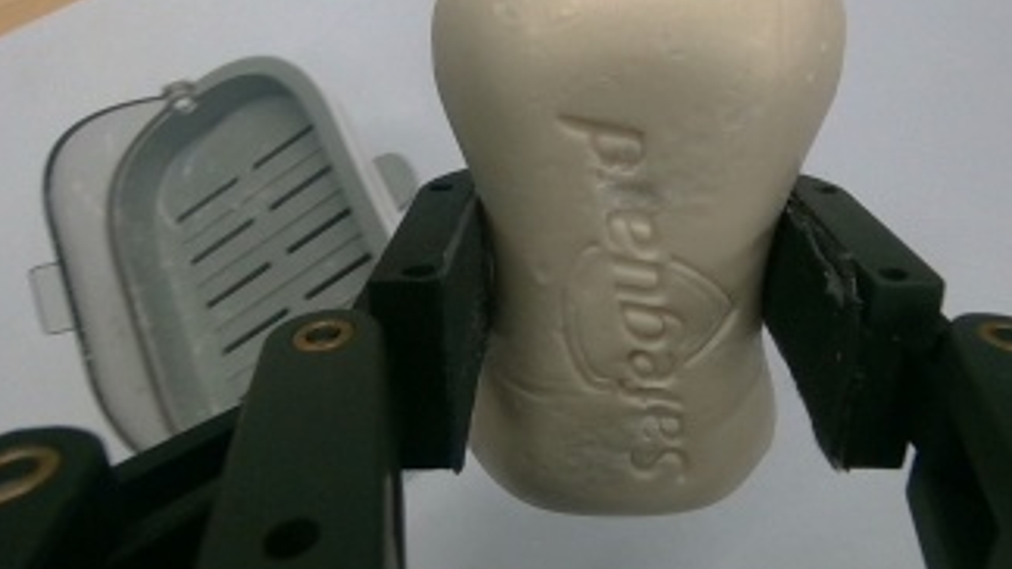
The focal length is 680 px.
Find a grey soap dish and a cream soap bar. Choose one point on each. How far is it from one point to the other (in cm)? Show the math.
Grey soap dish: at (223, 211), depth ≈ 21.4 cm
Cream soap bar: at (641, 23), depth ≈ 7.7 cm
Gap across the image ≈ 12.2 cm
Depth gap = 21.4 − 7.7 = 13.7 cm
Distance = √(gap across the image² + depth gap²) = √(12.2² + 13.7²) = 18.3 cm
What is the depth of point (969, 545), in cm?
6.7
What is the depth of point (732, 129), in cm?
8.2
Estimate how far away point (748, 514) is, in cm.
20.8
